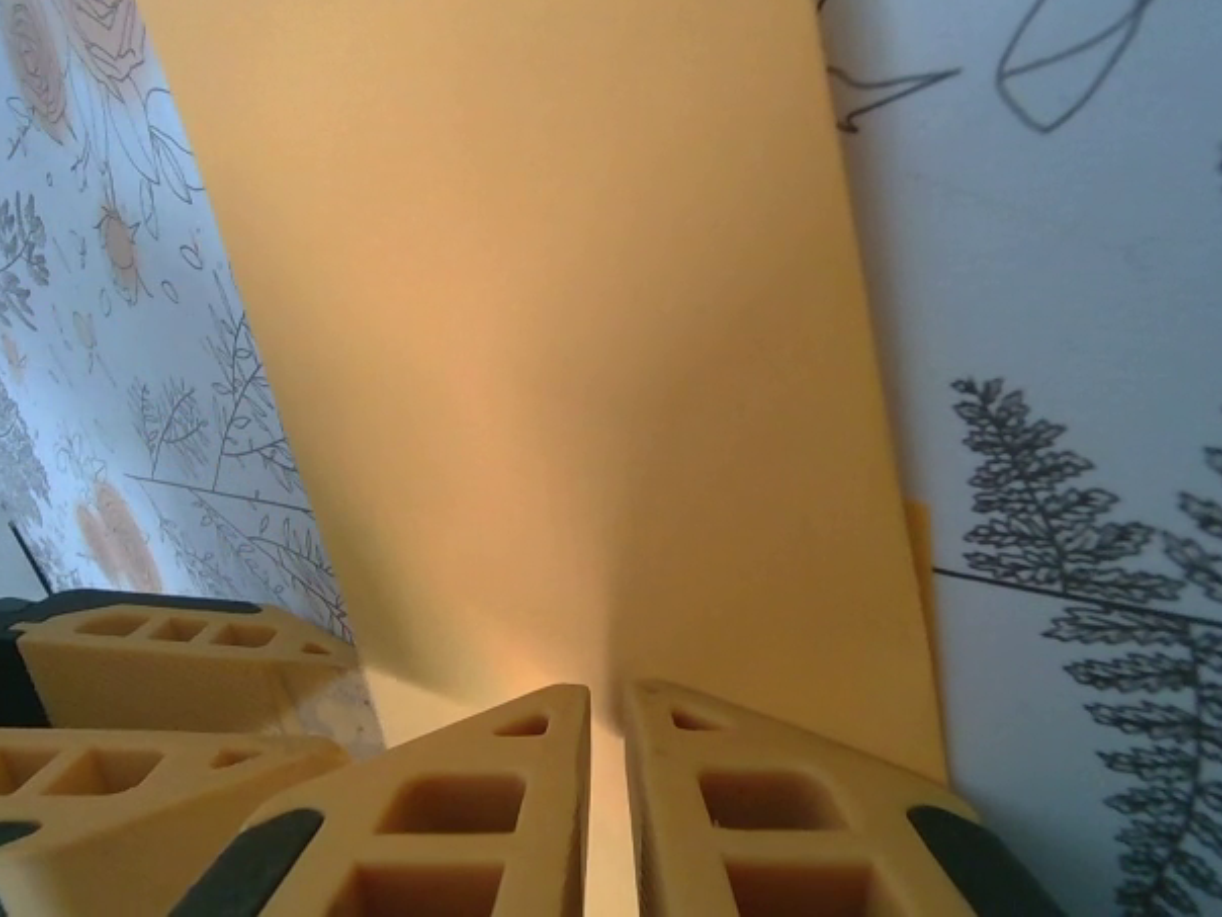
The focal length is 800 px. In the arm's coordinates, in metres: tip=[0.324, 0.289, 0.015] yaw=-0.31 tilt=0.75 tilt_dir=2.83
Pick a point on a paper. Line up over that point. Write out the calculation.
Paper: pixel (529, 187)
Spot straight below the gripper: (623, 712)
Gap right in the image ≈ -0.011 m
Gap up in the image ≈ 0.060 m
Image right, in the arm's axes = (cos(yaw), sin(yaw)) = (cos(-0.31), sin(-0.31)) = (0.952, -0.305)
Image up, in the arm's axes = (-sin(yaw), cos(yaw)) = (0.305, 0.952)
Move = gap right × image right + gap up × image up = -0.011 × (0.952, -0.305) + 0.060 × (0.305, 0.952) = (0.008, 0.060) m
New position = tip + move = (0.324, 0.289) + (0.008, 0.060) = (0.332, 0.349) m
Distance to move = √(0.008² + 0.060²) = 0.061 m
Lined up before moving (within 0.02 m)? 0.061 ≥ 0.02, so no
